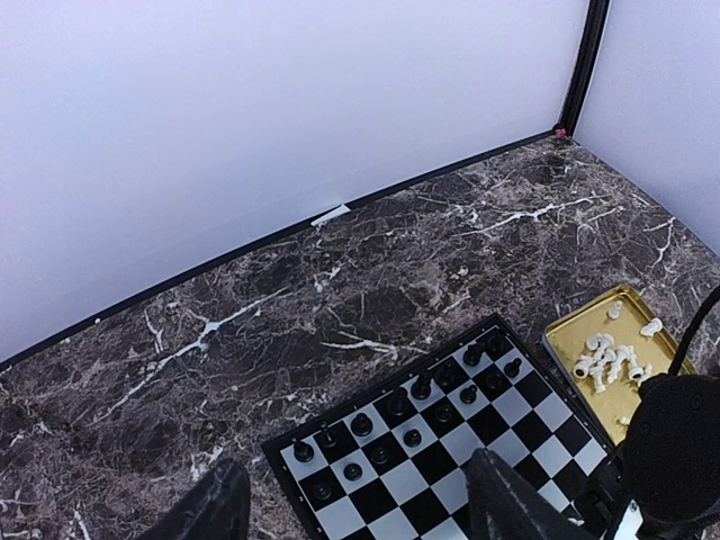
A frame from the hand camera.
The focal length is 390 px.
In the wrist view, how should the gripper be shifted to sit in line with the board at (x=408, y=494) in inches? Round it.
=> right: 2 inches / down: 8 inches
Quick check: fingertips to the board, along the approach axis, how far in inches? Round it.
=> 5 inches
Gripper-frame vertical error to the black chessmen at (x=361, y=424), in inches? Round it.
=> down: 7 inches
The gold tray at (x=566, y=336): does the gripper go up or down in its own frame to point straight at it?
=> down
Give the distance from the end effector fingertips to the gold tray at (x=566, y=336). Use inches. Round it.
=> 15 inches
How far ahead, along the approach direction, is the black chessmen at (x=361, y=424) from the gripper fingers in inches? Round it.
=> 7 inches
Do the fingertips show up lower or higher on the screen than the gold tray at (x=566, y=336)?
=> lower
